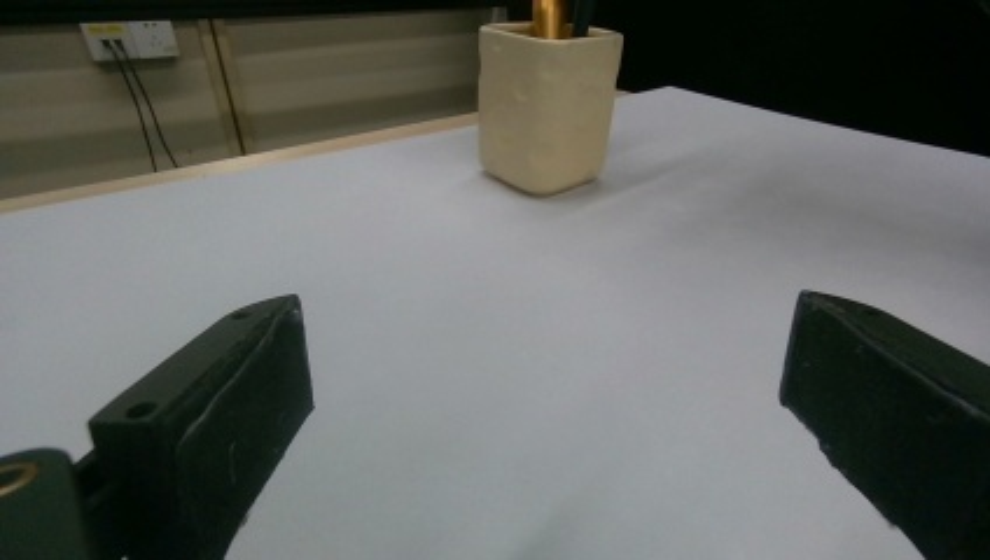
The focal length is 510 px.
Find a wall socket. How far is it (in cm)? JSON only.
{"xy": [145, 38], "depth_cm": 115.0}
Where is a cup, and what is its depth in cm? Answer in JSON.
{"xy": [547, 78], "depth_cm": 32.6}
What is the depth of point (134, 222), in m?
0.327
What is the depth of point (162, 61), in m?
1.203
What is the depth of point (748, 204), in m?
0.384
